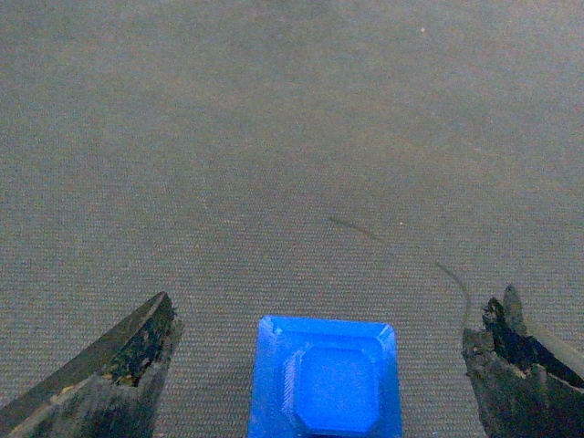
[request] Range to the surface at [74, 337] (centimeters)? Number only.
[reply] 17.6
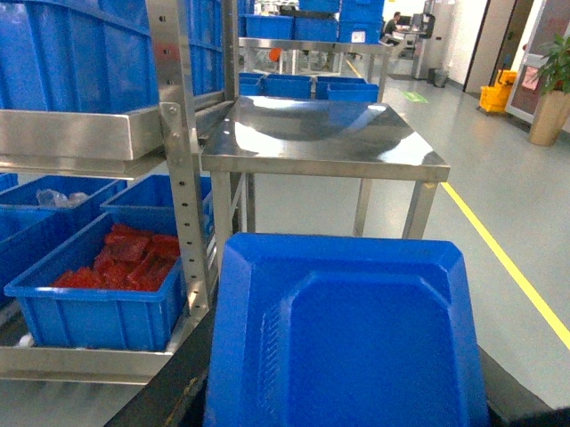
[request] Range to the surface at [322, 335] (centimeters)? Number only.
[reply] 6.2
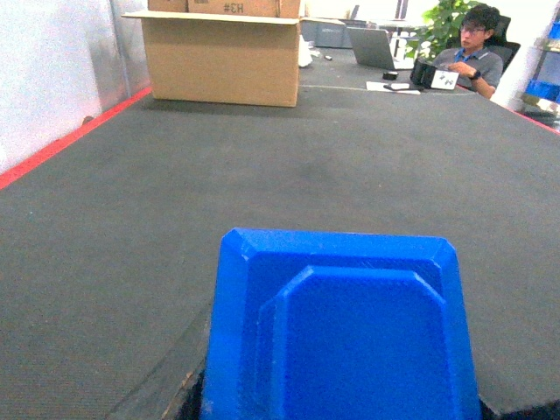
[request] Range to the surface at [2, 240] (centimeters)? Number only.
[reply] 47.5
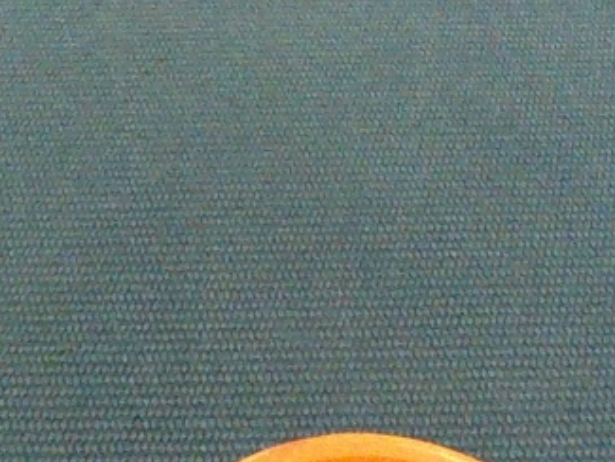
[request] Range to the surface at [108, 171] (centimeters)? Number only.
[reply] 18.5
